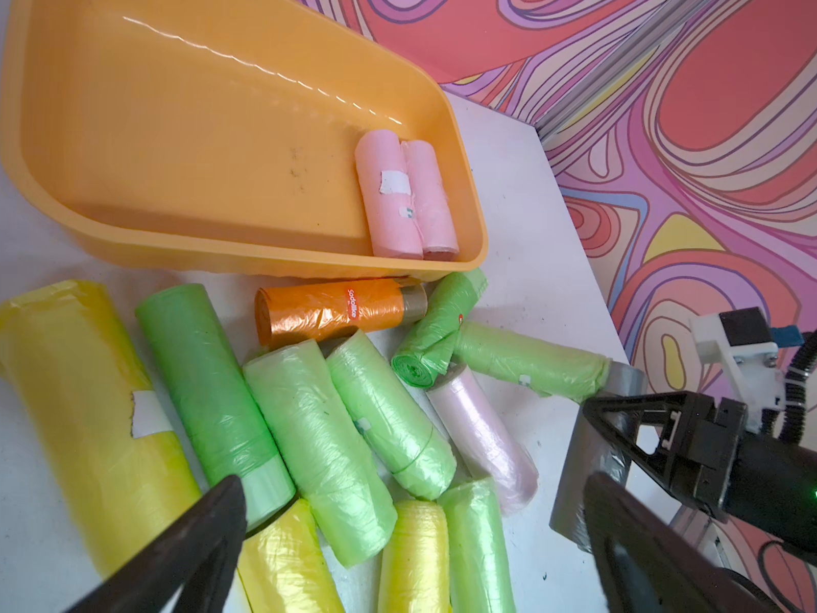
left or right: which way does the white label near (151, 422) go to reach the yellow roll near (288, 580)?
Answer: Right
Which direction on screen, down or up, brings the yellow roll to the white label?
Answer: Up
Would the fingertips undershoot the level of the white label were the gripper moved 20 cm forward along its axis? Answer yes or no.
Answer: No
